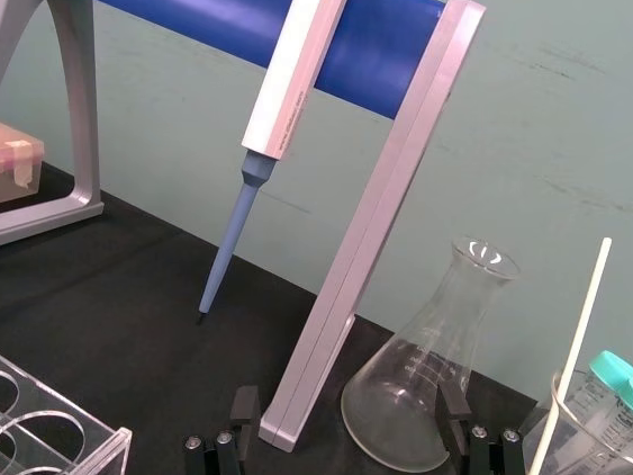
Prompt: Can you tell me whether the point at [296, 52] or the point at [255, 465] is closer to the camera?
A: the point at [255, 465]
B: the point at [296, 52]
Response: B

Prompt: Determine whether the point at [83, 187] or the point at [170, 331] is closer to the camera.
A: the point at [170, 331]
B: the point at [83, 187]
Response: A

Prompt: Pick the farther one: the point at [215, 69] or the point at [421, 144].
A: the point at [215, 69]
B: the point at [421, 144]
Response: A

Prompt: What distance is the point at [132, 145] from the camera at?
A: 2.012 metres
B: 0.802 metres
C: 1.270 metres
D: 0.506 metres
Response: B

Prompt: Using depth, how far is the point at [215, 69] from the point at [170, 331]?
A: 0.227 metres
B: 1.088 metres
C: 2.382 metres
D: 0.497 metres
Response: D

